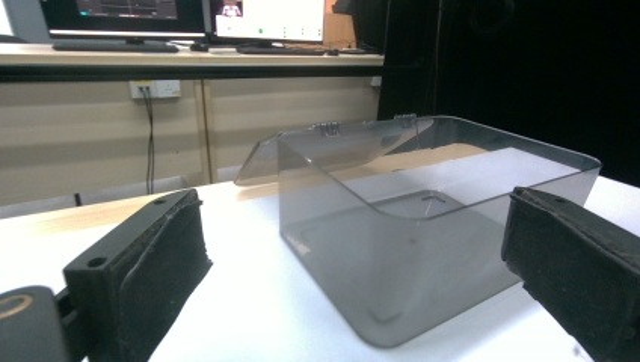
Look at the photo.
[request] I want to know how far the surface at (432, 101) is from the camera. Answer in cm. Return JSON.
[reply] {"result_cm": 145.4}
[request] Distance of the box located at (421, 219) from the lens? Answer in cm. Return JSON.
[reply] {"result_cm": 17.0}
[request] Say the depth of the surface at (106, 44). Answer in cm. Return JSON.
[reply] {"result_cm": 138.4}
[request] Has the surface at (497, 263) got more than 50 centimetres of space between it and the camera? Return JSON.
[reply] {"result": false}
